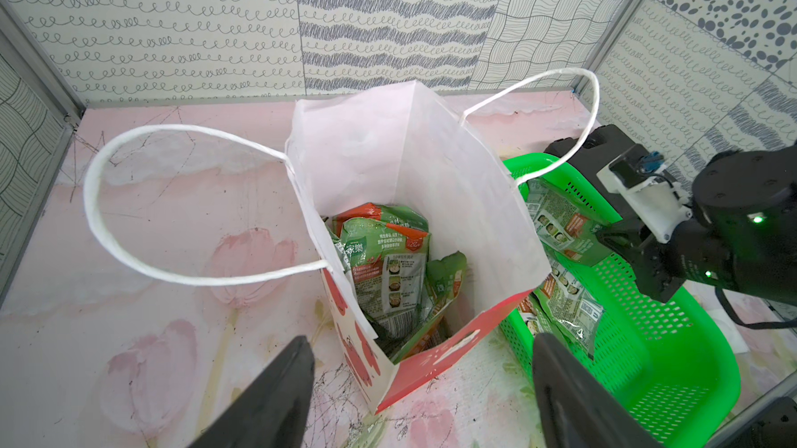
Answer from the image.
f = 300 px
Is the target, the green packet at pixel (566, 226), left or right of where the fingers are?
right
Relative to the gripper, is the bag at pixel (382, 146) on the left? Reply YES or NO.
YES
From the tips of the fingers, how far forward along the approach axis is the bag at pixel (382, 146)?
24.9 centimeters
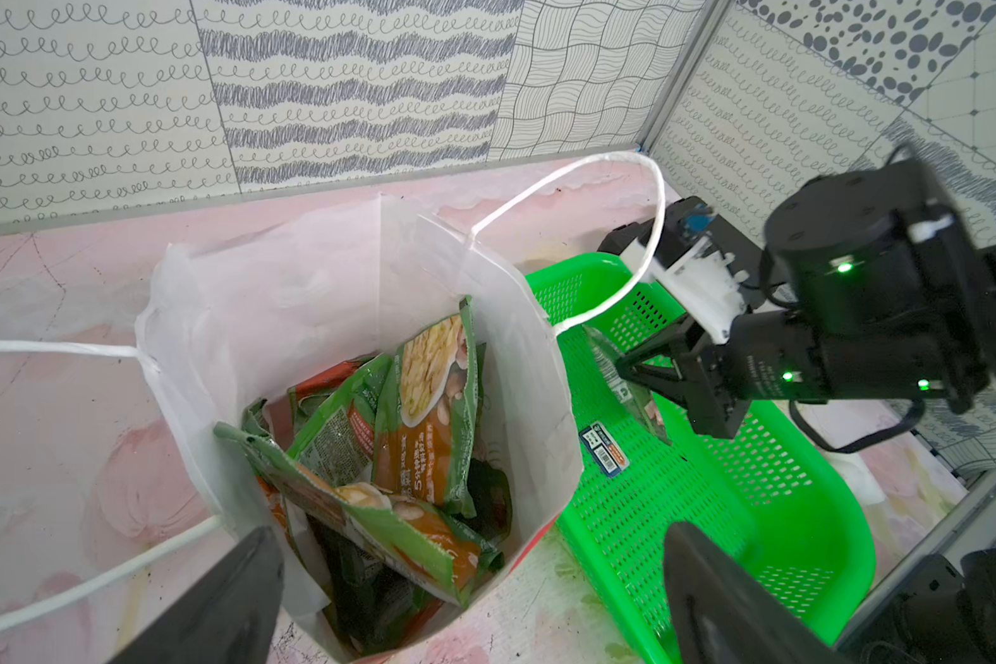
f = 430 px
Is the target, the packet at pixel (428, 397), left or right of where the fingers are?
left
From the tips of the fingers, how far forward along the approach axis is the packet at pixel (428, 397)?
17.1 centimeters
